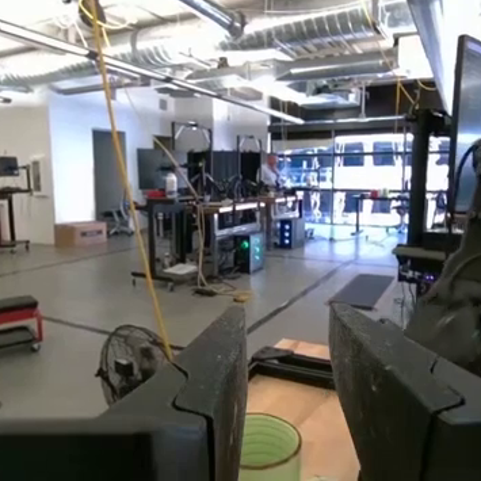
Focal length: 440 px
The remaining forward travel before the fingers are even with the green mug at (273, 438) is 0.247 meters.
